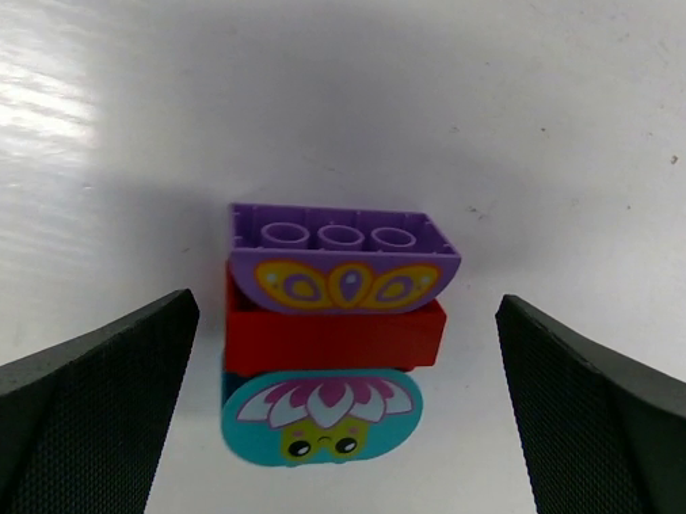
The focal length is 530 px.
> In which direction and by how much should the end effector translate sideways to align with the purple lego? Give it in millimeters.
Close to 9 millimetres to the left.
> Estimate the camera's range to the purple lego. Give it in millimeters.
129 millimetres, roughly.
